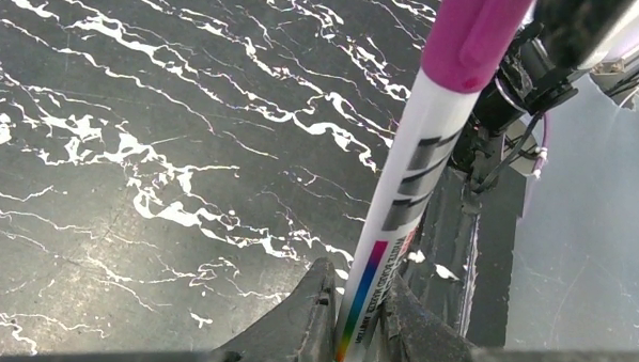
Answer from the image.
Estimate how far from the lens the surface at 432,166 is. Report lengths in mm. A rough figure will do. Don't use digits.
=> Eighty-one millimetres.
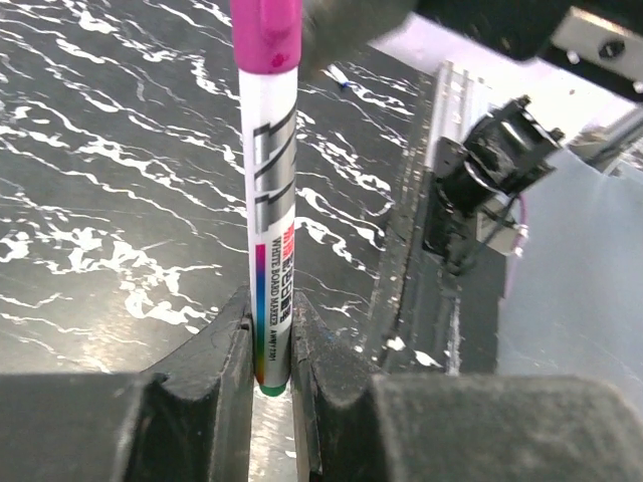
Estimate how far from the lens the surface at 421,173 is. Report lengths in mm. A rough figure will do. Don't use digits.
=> Five hundred eighty-five millimetres.
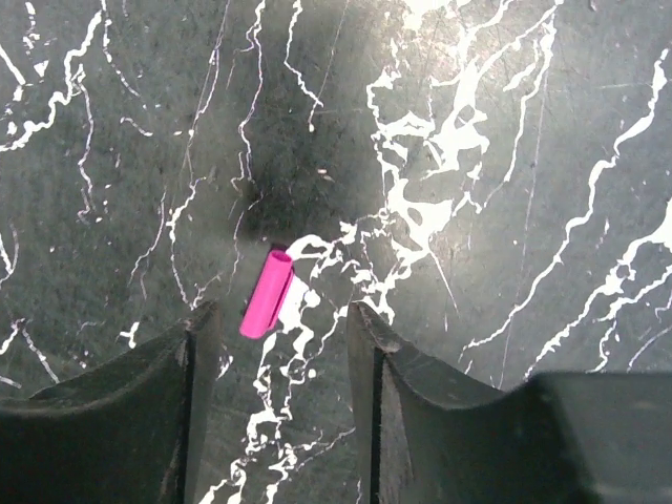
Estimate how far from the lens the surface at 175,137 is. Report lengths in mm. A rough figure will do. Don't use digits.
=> One hundred seventy-eight millimetres.
